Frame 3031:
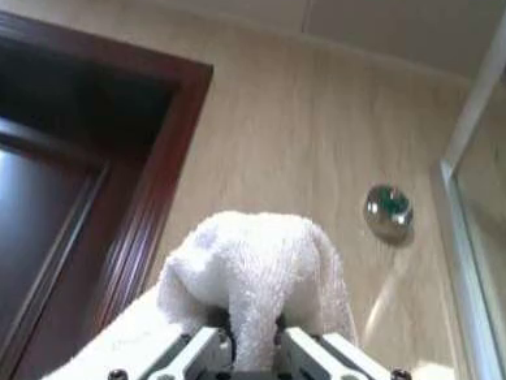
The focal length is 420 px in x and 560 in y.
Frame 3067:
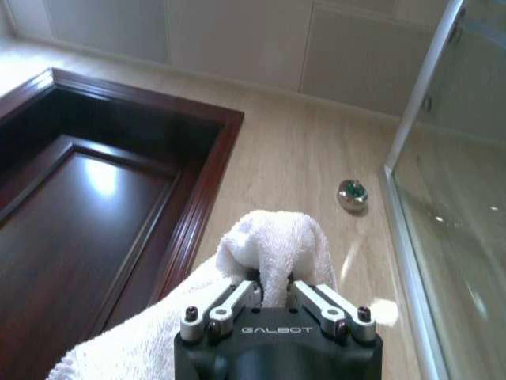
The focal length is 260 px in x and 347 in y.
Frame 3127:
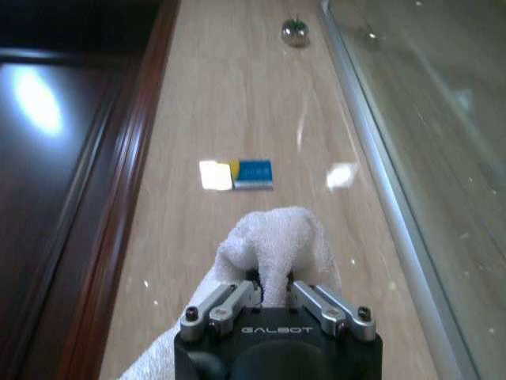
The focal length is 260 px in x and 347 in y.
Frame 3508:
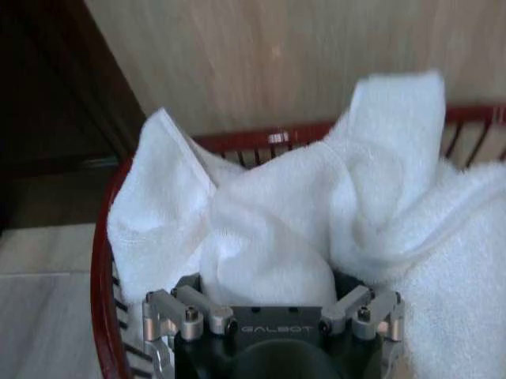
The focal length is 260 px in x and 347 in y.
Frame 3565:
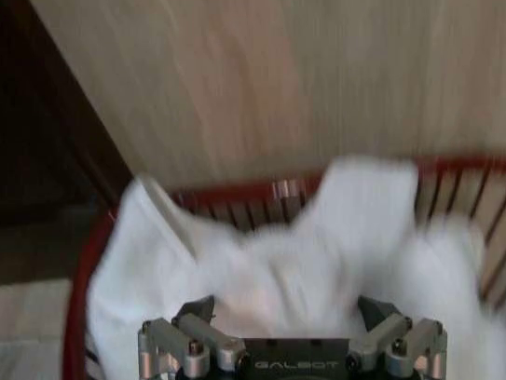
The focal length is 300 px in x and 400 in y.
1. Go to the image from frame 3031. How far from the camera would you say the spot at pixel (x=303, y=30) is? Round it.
1.10 metres.
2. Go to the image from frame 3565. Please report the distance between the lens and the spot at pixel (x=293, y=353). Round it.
0.13 metres.
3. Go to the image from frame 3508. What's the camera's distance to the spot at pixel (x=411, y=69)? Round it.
0.23 metres.
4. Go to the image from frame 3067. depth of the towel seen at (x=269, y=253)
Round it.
0.19 metres.
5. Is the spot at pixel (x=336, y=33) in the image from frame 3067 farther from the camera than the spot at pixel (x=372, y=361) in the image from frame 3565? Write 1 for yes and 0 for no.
1
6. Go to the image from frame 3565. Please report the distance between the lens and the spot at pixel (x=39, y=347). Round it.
0.64 metres.
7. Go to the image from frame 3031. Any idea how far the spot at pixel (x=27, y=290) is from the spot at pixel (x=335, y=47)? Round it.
0.83 metres.
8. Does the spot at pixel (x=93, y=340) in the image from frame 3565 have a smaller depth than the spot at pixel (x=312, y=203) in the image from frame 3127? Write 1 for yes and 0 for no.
1
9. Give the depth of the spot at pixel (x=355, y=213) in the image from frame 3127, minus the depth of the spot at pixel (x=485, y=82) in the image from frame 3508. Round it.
0.23 metres.
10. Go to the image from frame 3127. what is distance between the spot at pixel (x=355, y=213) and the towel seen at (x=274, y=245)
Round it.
0.31 metres.
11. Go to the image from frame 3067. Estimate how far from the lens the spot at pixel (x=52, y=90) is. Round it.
0.94 metres.
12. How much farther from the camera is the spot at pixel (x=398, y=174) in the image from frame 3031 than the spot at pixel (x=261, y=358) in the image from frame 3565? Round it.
0.75 metres.
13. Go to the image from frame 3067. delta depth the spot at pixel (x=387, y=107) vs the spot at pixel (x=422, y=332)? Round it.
0.51 metres.
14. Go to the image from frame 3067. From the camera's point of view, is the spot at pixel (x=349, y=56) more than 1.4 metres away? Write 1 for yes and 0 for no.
0
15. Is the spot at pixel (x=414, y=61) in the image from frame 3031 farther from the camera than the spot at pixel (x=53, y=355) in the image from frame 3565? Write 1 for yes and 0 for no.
1
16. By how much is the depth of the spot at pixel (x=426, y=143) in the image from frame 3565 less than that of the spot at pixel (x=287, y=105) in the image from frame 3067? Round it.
0.79 metres.
